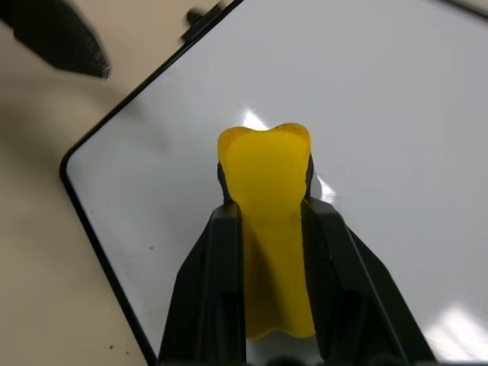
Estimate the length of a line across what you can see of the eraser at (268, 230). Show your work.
Real size ≈ 6.3 cm
Endpoints: (263, 129), (274, 330)
Size in the image = sqrt((274 - 263)^2 + (330 - 129)^2) = 201 px
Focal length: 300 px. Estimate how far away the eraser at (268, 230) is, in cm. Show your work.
Distance = focal length * real size / size in the image = 300 * 6.3 / 201 = 9.4 cm
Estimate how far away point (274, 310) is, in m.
0.093
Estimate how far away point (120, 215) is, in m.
0.151
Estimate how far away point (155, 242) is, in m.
0.141
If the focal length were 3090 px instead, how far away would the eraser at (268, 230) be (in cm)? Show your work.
Distance = focal length * real size / size in the image = 3090 * 6.3 / 201 = 96.9 cm
